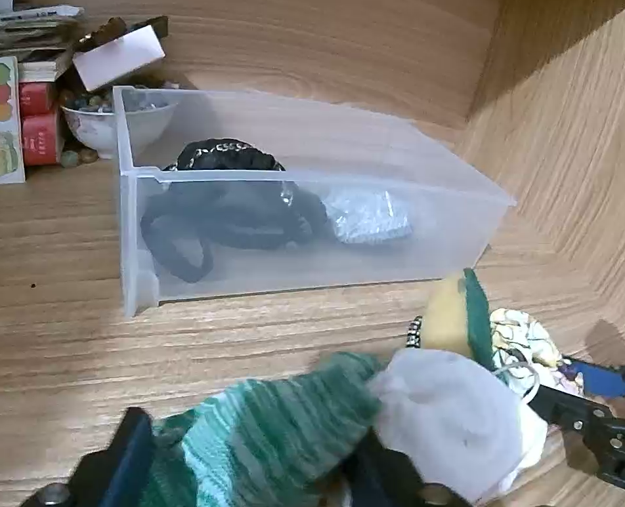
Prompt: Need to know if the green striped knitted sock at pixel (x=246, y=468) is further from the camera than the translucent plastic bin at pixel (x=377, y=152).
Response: no

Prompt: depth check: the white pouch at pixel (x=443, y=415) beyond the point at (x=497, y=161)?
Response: no

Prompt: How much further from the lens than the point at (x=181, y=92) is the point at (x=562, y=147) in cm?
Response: roughly 13.8 centimeters

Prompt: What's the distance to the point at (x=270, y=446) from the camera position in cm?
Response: roughly 9.5 centimeters

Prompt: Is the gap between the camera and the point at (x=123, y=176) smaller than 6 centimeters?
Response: no

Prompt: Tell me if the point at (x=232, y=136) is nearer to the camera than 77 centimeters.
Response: yes

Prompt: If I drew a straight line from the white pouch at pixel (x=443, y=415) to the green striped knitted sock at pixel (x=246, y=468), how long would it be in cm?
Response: roughly 7.5 centimeters

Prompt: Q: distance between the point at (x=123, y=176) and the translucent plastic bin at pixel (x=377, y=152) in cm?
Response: roughly 28.8 centimeters

